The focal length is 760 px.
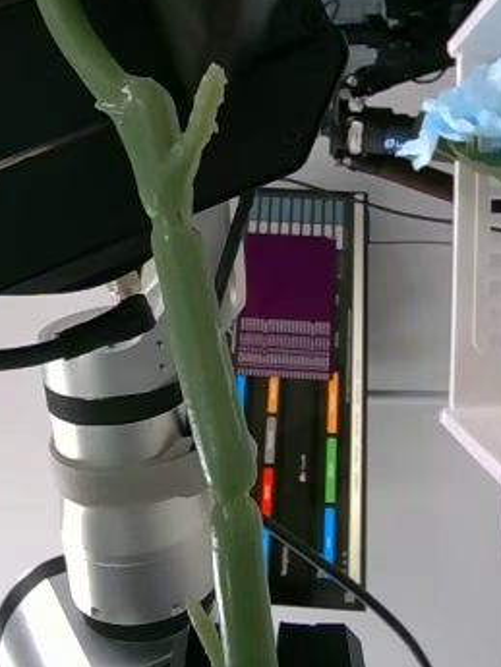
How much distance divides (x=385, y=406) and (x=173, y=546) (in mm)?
2016

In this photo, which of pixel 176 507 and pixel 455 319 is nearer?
pixel 176 507

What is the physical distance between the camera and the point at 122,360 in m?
0.309

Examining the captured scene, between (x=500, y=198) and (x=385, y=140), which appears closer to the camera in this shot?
(x=500, y=198)

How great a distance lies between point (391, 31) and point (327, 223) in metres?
1.092

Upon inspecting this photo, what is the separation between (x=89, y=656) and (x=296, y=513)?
156.9 centimetres

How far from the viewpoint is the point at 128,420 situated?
0.319 meters

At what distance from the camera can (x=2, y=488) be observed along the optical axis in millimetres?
2406

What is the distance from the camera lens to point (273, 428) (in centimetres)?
192.8

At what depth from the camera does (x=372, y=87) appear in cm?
109.4

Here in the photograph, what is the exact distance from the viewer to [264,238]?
2045 millimetres

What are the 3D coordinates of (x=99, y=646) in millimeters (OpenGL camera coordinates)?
(-67, -139, -349)

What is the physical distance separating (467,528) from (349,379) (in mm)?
773

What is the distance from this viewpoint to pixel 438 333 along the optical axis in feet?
7.388

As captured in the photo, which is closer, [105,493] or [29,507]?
[105,493]

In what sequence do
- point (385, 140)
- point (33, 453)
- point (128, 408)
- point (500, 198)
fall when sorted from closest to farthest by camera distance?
point (128, 408)
point (500, 198)
point (385, 140)
point (33, 453)

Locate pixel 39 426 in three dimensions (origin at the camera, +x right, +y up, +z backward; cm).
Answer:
(-64.8, -28.2, -237.1)

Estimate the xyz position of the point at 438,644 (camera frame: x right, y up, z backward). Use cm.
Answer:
(58.6, -96.9, -245.0)

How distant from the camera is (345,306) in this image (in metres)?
1.996

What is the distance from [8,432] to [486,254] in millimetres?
1966

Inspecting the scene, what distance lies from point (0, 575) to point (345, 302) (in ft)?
4.611

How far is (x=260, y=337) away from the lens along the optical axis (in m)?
1.968

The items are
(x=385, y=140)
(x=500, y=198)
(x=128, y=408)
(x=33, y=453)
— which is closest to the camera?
(x=128, y=408)
